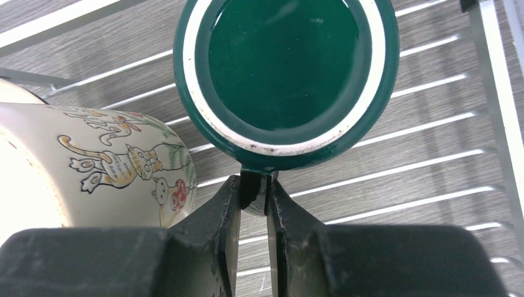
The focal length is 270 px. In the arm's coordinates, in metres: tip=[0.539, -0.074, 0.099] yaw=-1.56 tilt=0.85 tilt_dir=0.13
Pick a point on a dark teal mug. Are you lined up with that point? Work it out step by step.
Dark teal mug: pixel (286, 63)
Going straight down, the gripper lands at: (253, 184)
Gap right in the image ~ 0.019 m
Gap up in the image ~ 0.055 m
Image right, in the arm's axes = (cos(yaw), sin(yaw)) = (cos(-1.56), sin(-1.56)) = (0.011, -1.000)
Image up, in the arm's axes = (-sin(yaw), cos(yaw)) = (1.000, 0.011)
Move = gap right * image right + gap up * image up = 0.019 * (0.011, -1.000) + 0.055 * (1.000, 0.011) = (0.055, -0.018) m
Goal = tip + move = (0.539, -0.074) + (0.055, -0.018) = (0.594, -0.092) m
Length of the move = sqrt(0.055**2 + (-0.018)**2) = 0.058 m
Lined up (within 0.02 m)? 0.058 >= 0.02, so no
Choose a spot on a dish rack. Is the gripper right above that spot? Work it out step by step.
Dish rack: pixel (505, 119)
Going straight down, the gripper lands at: (253, 184)
Gap right in the image ~ 0.132 m
Gap up in the image ~ 0.036 m
Image right, in the arm's axes = (cos(yaw), sin(yaw)) = (cos(-1.56), sin(-1.56)) = (0.011, -1.000)
Image up, in the arm's axes = (-sin(yaw), cos(yaw)) = (1.000, 0.011)
Move = gap right * image right + gap up * image up = 0.132 * (0.011, -1.000) + 0.036 * (1.000, 0.011) = (0.037, -0.132) m
Goal = tip + move = (0.539, -0.074) + (0.037, -0.132) = (0.576, -0.206) m
Length of the move = sqrt(0.037**2 + (-0.132)**2) = 0.137 m
Lined up (within 0.02 m)? 0.137 >= 0.02, so no
